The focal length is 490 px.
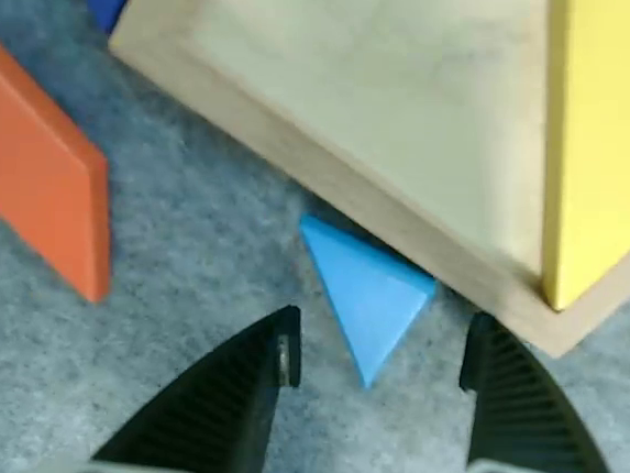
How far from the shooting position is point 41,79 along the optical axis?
4.20 inches

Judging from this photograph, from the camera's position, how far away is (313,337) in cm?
13.0

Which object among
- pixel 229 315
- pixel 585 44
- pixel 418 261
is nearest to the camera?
pixel 585 44

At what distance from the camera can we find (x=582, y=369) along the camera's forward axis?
130 mm

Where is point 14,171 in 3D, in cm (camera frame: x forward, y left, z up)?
(10.6, 6.3, 1.4)

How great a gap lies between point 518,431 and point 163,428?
59 millimetres

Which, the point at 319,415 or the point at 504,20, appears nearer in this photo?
the point at 504,20

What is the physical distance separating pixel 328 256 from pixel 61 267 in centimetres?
6.1

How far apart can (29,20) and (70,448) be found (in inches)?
4.65

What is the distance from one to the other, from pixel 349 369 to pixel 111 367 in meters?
0.064

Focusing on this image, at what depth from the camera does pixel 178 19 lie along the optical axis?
0.304 ft

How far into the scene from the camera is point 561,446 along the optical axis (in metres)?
0.080

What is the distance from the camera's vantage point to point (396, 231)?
106mm

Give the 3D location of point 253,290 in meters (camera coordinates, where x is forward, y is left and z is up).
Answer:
(0.125, 0.015, -0.014)

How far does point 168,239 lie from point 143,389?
4.8 centimetres

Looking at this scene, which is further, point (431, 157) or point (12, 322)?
point (12, 322)

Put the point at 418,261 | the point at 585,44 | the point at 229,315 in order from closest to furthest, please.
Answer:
1. the point at 585,44
2. the point at 418,261
3. the point at 229,315

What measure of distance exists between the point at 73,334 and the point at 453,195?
104mm

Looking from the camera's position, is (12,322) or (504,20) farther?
(12,322)

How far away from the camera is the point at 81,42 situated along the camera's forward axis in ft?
0.337

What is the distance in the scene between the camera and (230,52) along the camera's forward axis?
3.76 inches

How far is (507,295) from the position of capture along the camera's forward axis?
0.112m

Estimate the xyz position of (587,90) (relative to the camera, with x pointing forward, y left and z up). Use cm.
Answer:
(9.1, -5.1, 2.7)
